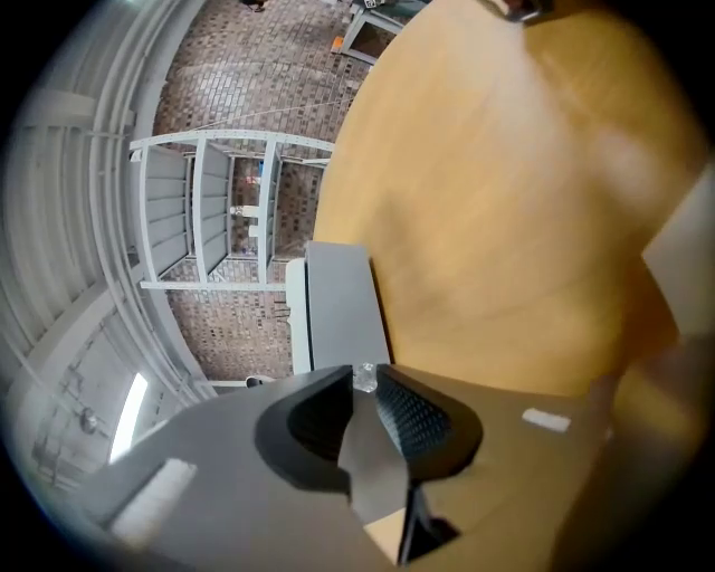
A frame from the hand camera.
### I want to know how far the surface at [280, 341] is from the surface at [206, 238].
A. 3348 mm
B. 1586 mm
B. 1586 mm

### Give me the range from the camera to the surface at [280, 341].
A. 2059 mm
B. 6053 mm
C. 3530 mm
A. 2059 mm

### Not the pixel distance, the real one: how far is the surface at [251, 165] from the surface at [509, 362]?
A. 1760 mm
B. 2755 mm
A. 1760 mm

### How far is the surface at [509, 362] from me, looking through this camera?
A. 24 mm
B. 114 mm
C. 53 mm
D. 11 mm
C. 53 mm

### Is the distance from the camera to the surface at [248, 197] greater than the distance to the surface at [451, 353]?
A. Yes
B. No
A. Yes

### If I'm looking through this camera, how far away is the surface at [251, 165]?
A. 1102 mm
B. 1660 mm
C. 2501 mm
A. 1102 mm

